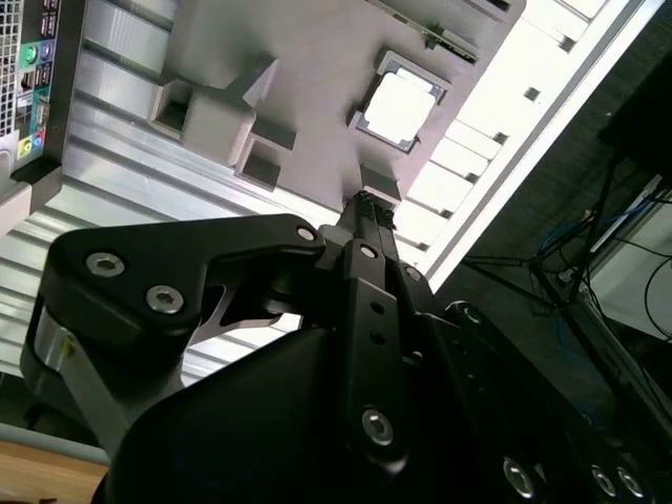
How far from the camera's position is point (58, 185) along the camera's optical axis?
34.9 centimetres

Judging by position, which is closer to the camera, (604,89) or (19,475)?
(19,475)

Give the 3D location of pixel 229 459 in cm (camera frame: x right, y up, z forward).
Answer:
(-1.4, -2.8, 5.6)

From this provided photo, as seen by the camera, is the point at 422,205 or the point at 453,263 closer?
the point at 422,205

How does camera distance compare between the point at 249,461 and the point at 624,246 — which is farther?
the point at 624,246

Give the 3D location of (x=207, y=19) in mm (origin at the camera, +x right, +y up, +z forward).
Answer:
(-90, 164, 294)

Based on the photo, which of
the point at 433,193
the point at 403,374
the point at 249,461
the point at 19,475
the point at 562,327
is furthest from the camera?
the point at 562,327

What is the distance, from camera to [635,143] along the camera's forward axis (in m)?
1.155

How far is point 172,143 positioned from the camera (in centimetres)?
34.8

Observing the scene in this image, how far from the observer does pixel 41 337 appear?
3.00 inches

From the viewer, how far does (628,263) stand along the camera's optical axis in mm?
1253

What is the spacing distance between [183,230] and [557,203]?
4.679ft

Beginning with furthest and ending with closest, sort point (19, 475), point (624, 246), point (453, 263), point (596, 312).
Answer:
point (624, 246), point (596, 312), point (19, 475), point (453, 263)

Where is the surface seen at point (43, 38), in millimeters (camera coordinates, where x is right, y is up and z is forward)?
(-194, 142, 275)

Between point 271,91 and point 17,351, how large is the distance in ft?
1.437

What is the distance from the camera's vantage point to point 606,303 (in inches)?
53.02

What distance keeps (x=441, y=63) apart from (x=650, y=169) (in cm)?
122.0

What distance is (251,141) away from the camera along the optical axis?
303mm

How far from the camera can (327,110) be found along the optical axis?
0.327m

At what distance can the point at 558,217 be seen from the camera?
1.332 metres

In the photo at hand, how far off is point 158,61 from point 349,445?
33.4cm

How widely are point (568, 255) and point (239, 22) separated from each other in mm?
1331
